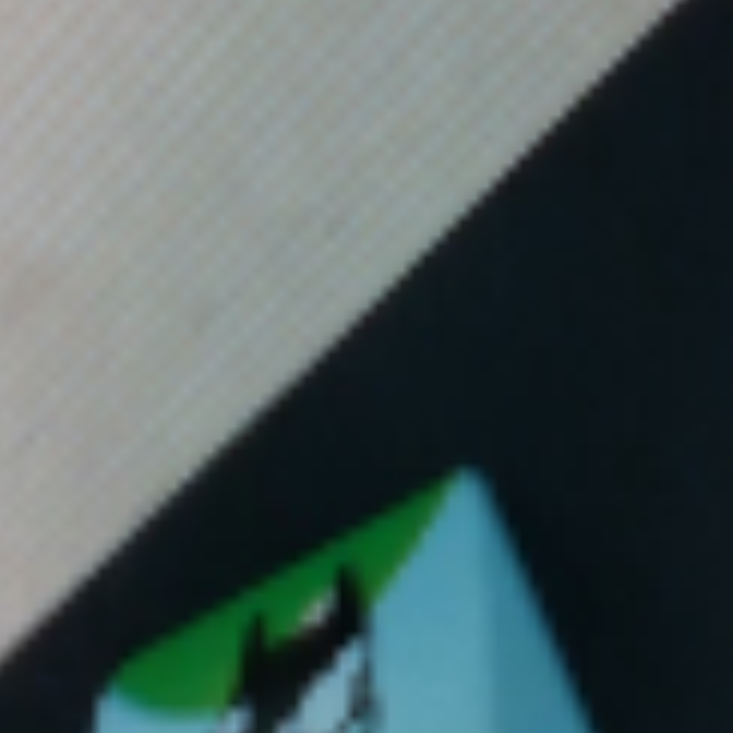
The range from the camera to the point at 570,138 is 5.7 in.
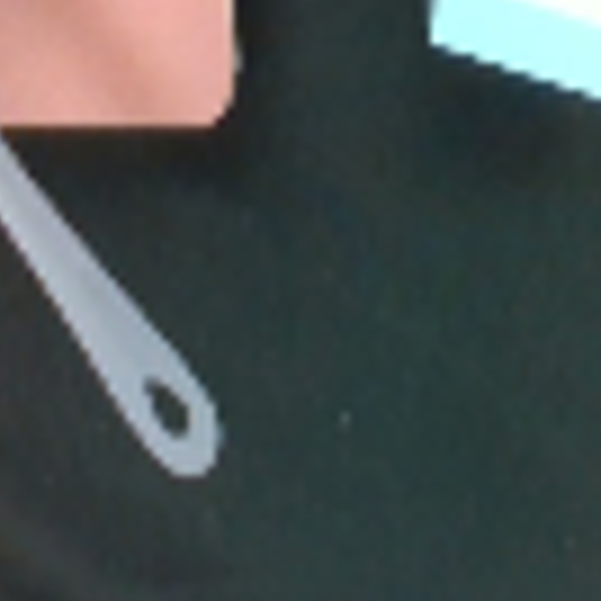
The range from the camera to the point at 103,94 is 11.4 in.
